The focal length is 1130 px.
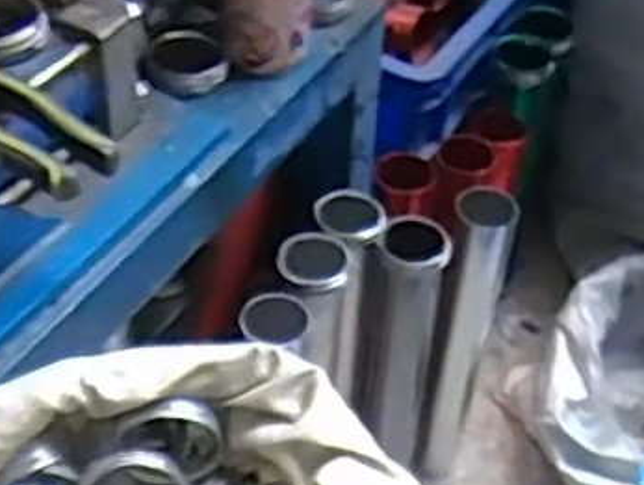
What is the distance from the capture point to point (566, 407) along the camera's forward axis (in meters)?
1.097

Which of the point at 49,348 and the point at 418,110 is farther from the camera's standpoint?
the point at 418,110

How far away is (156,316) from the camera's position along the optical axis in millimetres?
1122

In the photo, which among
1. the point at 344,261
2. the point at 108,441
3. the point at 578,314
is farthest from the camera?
the point at 578,314

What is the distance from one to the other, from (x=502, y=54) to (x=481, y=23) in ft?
0.113

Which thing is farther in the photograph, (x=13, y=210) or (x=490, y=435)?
(x=490, y=435)

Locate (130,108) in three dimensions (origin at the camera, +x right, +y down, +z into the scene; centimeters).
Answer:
(-12.2, -8.5, 73.1)

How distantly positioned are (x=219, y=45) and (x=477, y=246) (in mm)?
305

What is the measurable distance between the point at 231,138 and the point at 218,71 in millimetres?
63

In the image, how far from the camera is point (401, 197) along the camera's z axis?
0.956 m

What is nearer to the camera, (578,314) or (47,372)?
(47,372)

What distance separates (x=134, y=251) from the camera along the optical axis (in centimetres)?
69.6

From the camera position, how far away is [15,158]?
0.588 metres

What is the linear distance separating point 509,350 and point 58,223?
2.325 ft

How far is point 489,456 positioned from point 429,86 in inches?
15.66

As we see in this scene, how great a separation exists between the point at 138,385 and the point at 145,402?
0.033ft

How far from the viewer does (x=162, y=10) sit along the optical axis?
76.2 centimetres

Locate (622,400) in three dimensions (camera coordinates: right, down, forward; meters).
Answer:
(0.318, 0.167, 1.179)

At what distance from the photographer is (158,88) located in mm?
769

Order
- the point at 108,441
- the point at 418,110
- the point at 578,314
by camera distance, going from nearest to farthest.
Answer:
1. the point at 108,441
2. the point at 418,110
3. the point at 578,314

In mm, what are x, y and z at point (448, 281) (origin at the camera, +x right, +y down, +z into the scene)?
(107, 33, 954)

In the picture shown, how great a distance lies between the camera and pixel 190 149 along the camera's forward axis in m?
0.740

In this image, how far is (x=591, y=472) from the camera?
3.523ft
